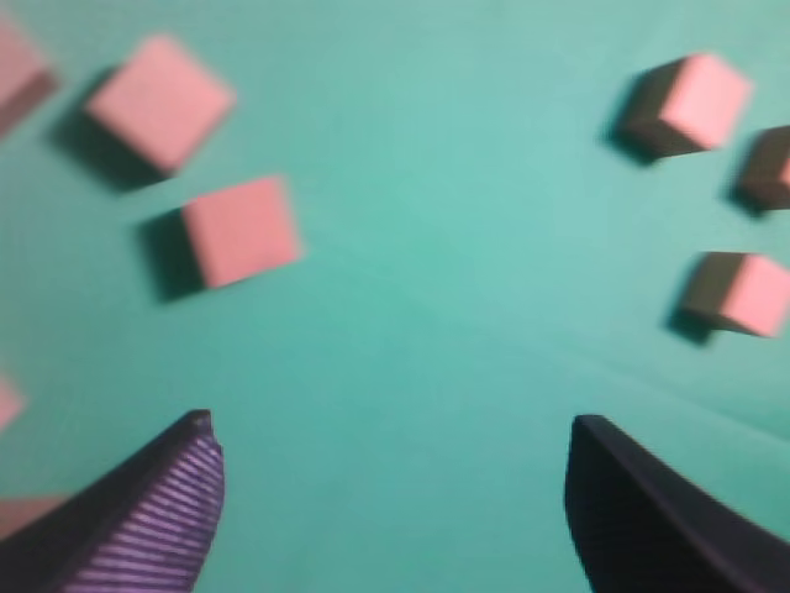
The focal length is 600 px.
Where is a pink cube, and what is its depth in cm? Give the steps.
Position in the image: (163, 104)
Edges: (127, 143), (197, 62)
Size in the image = sqrt((197 - 127)^2 + (143 - 62)^2) = 107 px
Physical size: about 3.4 cm
Distance from the camera = focal length * physical size / size in the image = 600 * 3.4 / 107 = 19.1 cm
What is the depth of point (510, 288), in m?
0.267
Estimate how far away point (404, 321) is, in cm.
25.4
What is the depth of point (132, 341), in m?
0.221
